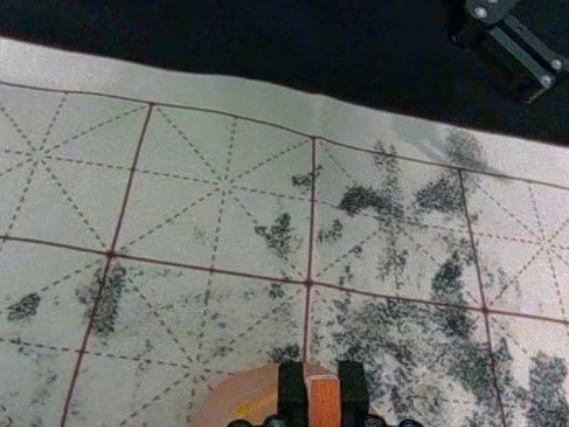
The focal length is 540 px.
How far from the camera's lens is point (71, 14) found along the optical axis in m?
0.36

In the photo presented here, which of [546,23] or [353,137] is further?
[546,23]

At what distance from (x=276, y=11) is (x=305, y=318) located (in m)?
0.24

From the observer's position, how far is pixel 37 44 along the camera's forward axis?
1.098 feet

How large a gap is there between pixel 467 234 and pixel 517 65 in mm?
112

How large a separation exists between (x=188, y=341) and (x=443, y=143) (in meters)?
0.21

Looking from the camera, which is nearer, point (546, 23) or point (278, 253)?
point (278, 253)

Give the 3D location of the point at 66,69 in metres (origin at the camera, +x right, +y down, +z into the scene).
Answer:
(-0.132, -0.088, 0.327)

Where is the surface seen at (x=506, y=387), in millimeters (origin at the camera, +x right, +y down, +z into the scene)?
(111, 87, 267)

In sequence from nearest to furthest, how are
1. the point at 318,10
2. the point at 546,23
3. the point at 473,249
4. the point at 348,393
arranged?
the point at 348,393, the point at 473,249, the point at 318,10, the point at 546,23

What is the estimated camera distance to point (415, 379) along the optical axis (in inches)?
10.24

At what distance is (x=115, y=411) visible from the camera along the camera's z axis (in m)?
0.23

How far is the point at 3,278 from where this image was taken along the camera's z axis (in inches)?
9.74

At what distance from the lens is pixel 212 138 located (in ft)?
1.04

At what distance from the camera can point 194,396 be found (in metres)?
0.24

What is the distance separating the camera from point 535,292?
0.30 m

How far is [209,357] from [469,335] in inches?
5.31
